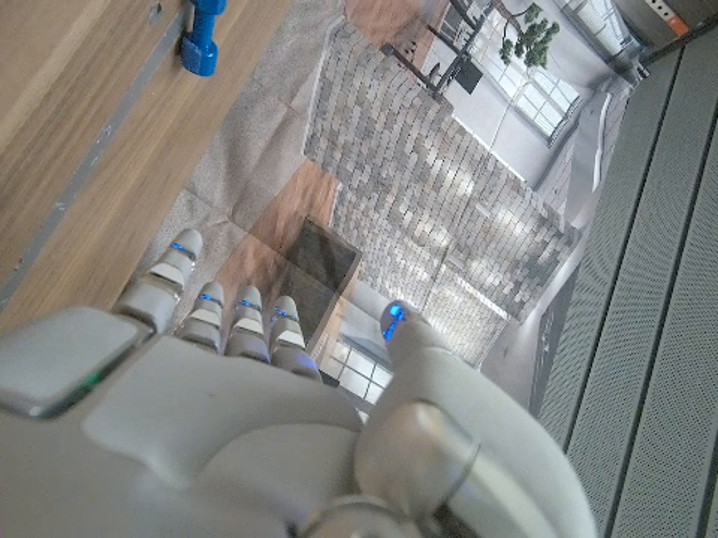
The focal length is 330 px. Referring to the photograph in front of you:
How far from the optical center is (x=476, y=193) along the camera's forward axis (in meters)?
0.755

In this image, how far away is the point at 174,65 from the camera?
286 mm

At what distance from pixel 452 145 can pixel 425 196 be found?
132mm

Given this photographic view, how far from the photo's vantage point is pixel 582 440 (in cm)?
135.5

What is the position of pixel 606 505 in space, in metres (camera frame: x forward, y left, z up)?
(1.205, -0.809, -0.730)

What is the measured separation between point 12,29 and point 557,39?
3.551 feet

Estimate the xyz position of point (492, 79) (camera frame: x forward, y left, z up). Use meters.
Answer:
(0.811, -0.296, 0.397)

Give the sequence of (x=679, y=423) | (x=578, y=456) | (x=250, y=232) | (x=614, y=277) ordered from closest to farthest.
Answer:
1. (x=250, y=232)
2. (x=679, y=423)
3. (x=578, y=456)
4. (x=614, y=277)

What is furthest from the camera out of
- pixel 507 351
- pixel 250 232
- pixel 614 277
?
pixel 614 277

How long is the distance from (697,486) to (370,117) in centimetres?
133.1

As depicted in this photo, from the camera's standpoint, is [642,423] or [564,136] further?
[642,423]

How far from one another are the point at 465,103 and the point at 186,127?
24.18 inches

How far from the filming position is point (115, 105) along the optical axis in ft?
0.755

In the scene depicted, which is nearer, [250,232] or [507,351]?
[250,232]

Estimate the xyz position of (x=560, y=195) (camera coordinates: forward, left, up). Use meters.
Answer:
(0.862, -0.468, 0.161)

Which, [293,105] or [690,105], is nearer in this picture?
[293,105]

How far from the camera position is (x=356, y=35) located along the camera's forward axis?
66.5 cm

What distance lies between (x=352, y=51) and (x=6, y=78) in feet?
2.029

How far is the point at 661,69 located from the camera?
1.922 meters

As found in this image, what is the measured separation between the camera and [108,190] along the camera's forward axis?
27.6 cm

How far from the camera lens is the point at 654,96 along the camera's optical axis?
1.882m

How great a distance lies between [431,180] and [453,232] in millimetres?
110

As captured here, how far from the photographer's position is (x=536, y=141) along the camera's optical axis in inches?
33.62
